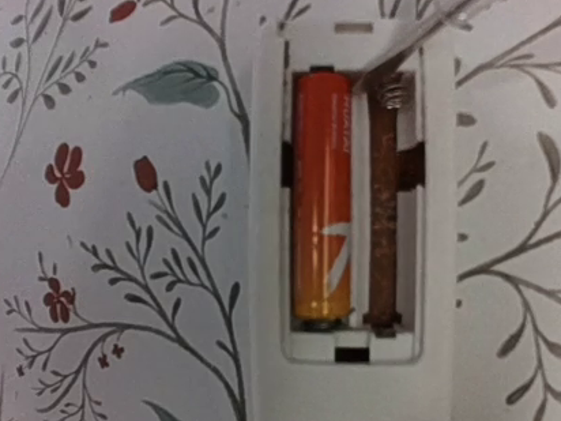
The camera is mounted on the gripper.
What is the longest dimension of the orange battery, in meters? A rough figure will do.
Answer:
0.04m
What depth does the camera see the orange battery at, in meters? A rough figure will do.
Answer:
0.08m
